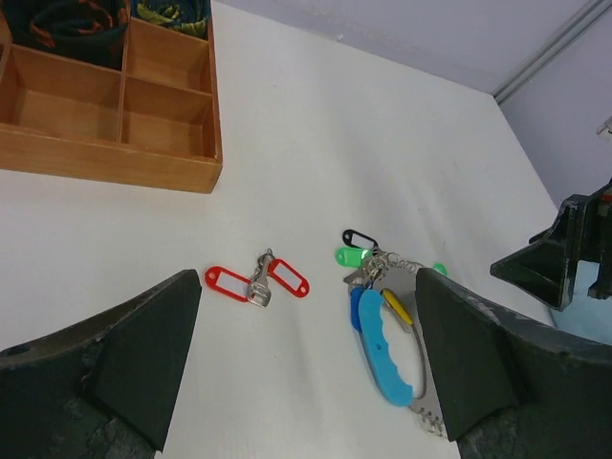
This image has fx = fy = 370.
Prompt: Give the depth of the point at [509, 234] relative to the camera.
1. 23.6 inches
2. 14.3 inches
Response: 1

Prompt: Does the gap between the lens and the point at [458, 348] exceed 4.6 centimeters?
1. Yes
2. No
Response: 1

